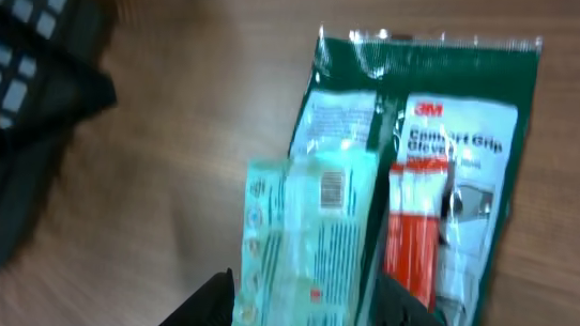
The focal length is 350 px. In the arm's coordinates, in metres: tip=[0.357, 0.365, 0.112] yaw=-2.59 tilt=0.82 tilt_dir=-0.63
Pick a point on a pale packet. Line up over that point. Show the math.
Pale packet: at (307, 228)
Spot straight below the gripper: (381, 282)
Gap right in the picture ~ -0.034 m
Gap up in the picture ~ 0.029 m
Picture right, in the arm's axes = (cos(yaw), sin(yaw)) = (cos(-2.59), sin(-2.59)) = (-0.852, -0.524)
Picture up, in the arm's axes = (-sin(yaw), cos(yaw)) = (0.524, -0.852)
Move = gap right * picture right + gap up * picture up = -0.034 * (-0.852, -0.524) + 0.029 * (0.524, -0.852) = (0.044, -0.007) m
New position = tip + move = (0.357, 0.365) + (0.044, -0.007) = (0.401, 0.358) m
Distance to move = sqrt(0.044**2 + (-0.007)**2) = 0.045 m
Lined up to begin with (within 0.02 m)? 0.045 >= 0.02, so no
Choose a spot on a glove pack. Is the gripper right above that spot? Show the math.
Glove pack: at (425, 67)
Spot straight below the gripper: (381, 282)
Gap right in the picture ~ 0.037 m
Gap up in the picture ~ 0.131 m
Picture right, in the arm's axes = (cos(yaw), sin(yaw)) = (cos(-2.59), sin(-2.59)) = (-0.852, -0.524)
Picture up, in the arm's axes = (-sin(yaw), cos(yaw)) = (0.524, -0.852)
Move = gap right * picture right + gap up * picture up = 0.037 * (-0.852, -0.524) + 0.131 * (0.524, -0.852) = (0.037, -0.131) m
New position = tip + move = (0.357, 0.365) + (0.037, -0.131) = (0.394, 0.234) m
Distance to move = sqrt(0.037**2 + (-0.131)**2) = 0.136 m
Lined up (within 0.02 m)? 0.136 >= 0.02, so no
